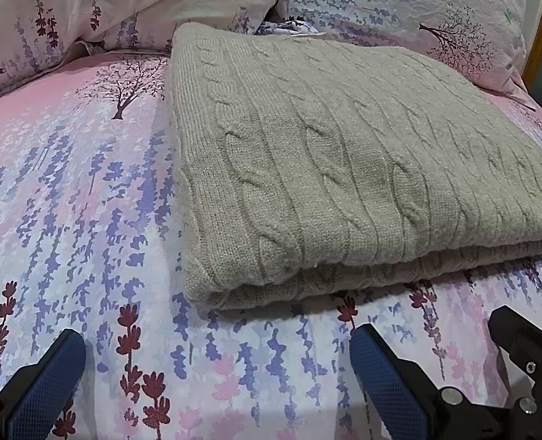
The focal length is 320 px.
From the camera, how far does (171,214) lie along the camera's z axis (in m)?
0.142

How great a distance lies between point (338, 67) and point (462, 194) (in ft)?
0.306

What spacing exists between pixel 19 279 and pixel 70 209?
0.150 feet

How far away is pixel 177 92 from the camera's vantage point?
129 mm

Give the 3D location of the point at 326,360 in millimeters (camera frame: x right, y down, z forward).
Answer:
(22, 52, 110)

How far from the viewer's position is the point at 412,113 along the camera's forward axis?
13.7cm

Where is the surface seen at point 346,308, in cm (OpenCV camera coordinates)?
(3.2, 3.6, 12.6)

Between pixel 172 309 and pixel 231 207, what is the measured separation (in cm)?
4.7

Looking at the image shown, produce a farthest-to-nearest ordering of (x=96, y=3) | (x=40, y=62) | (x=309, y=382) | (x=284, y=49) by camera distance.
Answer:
(x=40, y=62), (x=96, y=3), (x=284, y=49), (x=309, y=382)

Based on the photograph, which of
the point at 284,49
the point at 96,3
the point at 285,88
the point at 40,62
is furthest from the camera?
the point at 40,62

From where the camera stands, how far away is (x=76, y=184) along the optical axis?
151 millimetres

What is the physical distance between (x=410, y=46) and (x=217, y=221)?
35.0cm

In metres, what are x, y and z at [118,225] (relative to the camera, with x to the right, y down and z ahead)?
(-0.070, 0.002, 0.136)

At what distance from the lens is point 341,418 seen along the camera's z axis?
0.313ft

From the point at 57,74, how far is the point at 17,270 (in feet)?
0.730

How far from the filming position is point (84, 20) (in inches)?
8.30

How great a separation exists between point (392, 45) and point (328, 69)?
0.230 metres

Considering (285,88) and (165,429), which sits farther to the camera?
(285,88)

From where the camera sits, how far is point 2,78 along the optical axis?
0.706 feet

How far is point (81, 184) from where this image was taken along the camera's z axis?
0.151 m

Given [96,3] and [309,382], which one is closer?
[309,382]

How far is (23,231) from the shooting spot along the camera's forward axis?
129 millimetres

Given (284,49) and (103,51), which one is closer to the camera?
(284,49)
